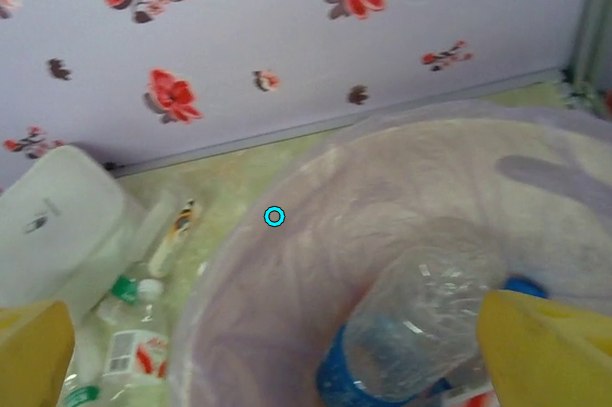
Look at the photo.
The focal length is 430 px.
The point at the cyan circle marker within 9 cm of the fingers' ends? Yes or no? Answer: No.
